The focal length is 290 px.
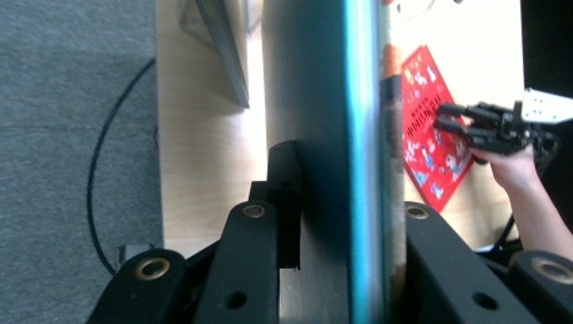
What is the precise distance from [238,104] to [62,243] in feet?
2.453

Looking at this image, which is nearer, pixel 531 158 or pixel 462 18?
pixel 531 158

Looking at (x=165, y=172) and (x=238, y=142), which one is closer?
(x=165, y=172)

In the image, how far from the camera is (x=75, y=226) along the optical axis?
2.605 feet

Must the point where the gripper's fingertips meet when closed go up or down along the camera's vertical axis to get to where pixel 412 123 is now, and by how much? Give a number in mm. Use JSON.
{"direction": "up", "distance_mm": 66}

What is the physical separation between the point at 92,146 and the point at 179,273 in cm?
92.7

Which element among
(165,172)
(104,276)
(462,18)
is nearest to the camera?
(165,172)

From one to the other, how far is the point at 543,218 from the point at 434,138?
0.211 metres

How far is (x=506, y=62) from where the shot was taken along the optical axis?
65.7 centimetres

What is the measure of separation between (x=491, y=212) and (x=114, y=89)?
3.315ft

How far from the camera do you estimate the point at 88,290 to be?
80.4cm

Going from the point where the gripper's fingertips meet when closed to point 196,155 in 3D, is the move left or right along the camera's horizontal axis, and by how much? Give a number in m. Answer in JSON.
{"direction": "left", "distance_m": 0.111}

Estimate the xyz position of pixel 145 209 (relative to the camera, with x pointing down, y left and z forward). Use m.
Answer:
(0.143, 0.423, 0.876)

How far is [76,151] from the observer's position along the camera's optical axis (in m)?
0.799

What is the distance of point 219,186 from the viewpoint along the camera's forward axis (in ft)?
1.119

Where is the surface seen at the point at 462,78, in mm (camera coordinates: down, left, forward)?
(-164, -348, 575)

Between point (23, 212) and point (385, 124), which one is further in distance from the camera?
point (23, 212)

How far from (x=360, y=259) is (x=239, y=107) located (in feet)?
1.042

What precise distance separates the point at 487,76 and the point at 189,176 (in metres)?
0.639

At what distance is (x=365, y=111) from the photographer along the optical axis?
0.057 m

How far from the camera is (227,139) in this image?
1.137 ft

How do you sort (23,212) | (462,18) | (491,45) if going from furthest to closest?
(23,212)
(491,45)
(462,18)

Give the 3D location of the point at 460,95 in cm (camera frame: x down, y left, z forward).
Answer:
(-13.1, -33.9, 56.9)

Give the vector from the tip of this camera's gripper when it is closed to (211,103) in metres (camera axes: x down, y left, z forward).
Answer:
(-0.070, 0.097, 0.227)

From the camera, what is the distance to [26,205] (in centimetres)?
74.7

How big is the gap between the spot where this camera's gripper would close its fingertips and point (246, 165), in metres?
0.253

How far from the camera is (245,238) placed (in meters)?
0.064
